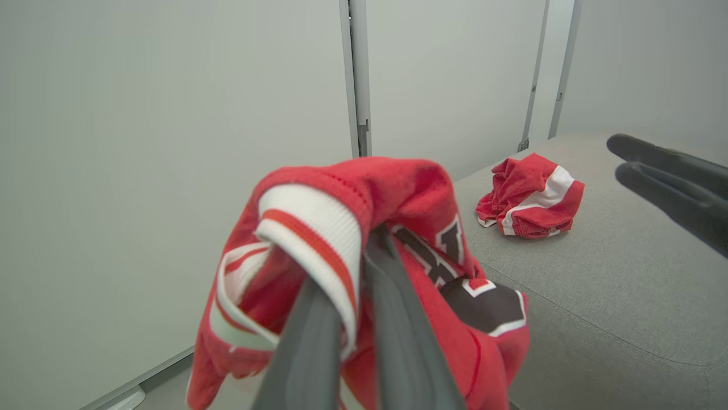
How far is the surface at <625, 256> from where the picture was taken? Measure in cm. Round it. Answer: approximately 41 centimeters
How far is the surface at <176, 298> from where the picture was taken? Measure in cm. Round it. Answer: approximately 60 centimeters
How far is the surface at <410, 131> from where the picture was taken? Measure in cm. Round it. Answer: approximately 92 centimeters
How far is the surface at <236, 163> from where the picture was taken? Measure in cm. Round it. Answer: approximately 60 centimeters
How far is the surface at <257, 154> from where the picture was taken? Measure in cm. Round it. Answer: approximately 62 centimeters
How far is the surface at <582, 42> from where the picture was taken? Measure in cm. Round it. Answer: approximately 111 centimeters
